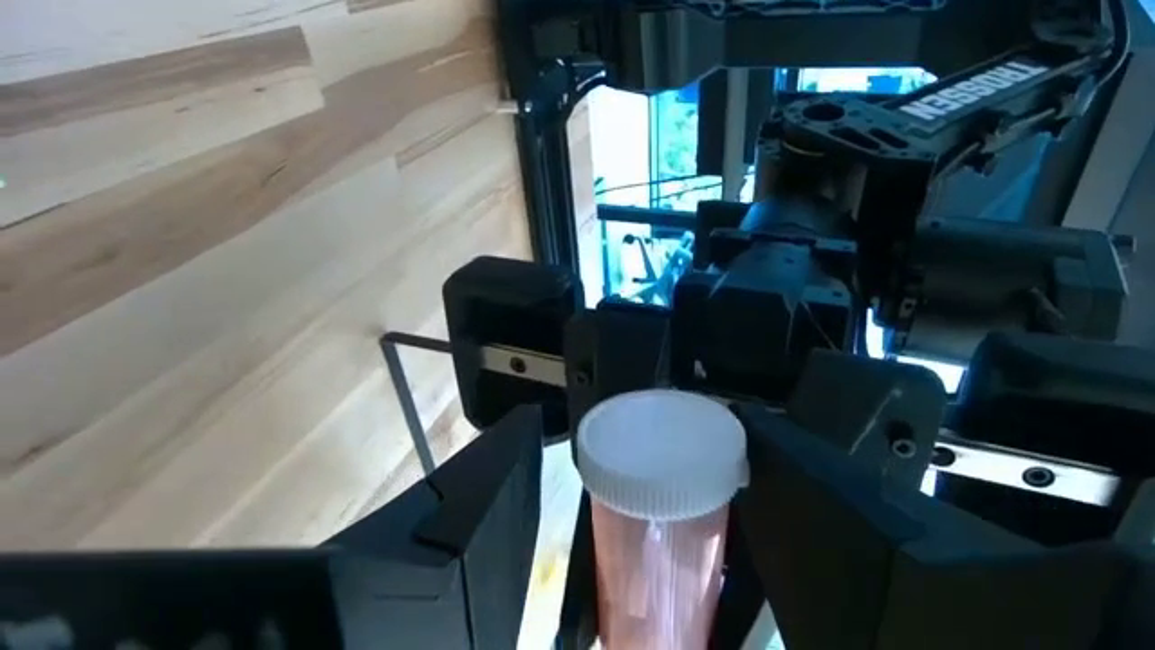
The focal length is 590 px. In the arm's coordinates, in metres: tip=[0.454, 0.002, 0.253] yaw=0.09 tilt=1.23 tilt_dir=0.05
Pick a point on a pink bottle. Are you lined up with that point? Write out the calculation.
Pink bottle: pixel (663, 470)
Where the gripper would land if it went straight down: left of the picture
Error right in the picture ≈ -0.019 m, ignoring height (the point only appears right of the landing spot because of the viewpoint)
Error up in the picture ≈ 0.004 m
Picture right, in the arm's axes = (cos(yaw), sin(yaw)) = (cos(0.09), sin(0.09)) = (0.996, 0.090)
Picture up, in the arm's axes = (-sin(yaw), cos(yaw)) = (-0.090, 0.996)
Move = error right × picture right + error up × picture up = -0.019 × (0.996, 0.090) + 0.004 × (-0.090, 0.996) = (-0.019, 0.002) m
Target = tip + move = (0.454, 0.002) + (-0.019, 0.002) = (0.435, 0.004) m
Distance to move = √((-0.019)² + 0.002²) = 0.019 m
Lined up (within 0.02 m)? 0.019 < 0.02, so yes
